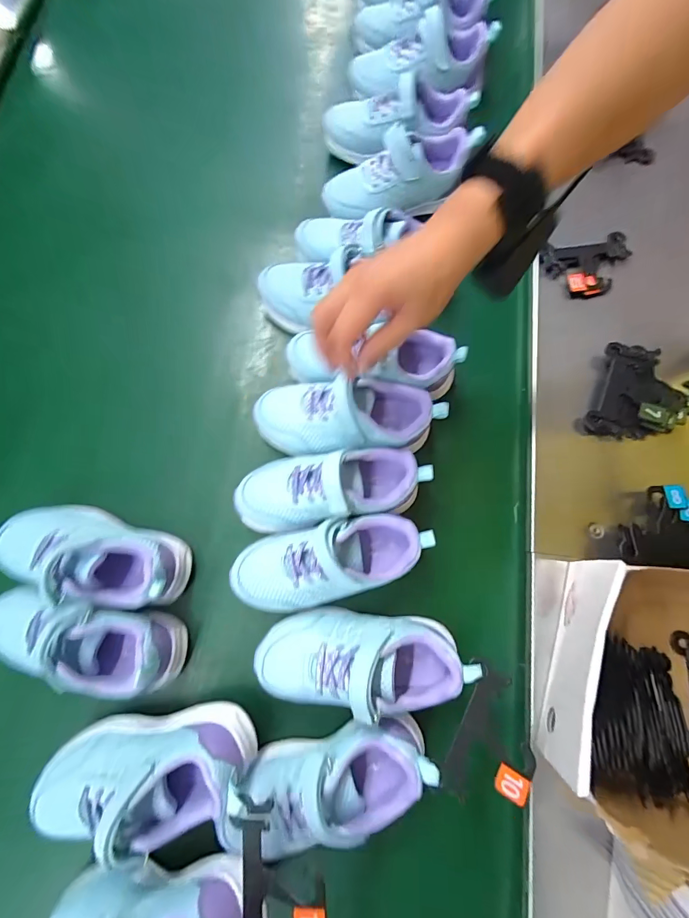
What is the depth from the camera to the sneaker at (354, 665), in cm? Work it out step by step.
Edges: (254, 654), (479, 679)
Real span across the view ≈ 20.9 cm
Apparent span = sqrt((479 - 254)^2 + (679 - 654)^2) = 226 px
Focal length ≈ 390 px
Distance from the camera = focal length * real span / apparent span = 390 * 20.9 / 226 = 36.1 cm
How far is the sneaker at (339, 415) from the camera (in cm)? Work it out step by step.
Edges: (252, 416), (449, 410)
Real span across the view ≈ 20.6 cm
Apparent span = sqrt((449 - 252)^2 + (416 - 410)^2) = 197 px
Distance from the camera = focal length * real span / apparent span = 390 * 20.6 / 197 = 40.8 cm
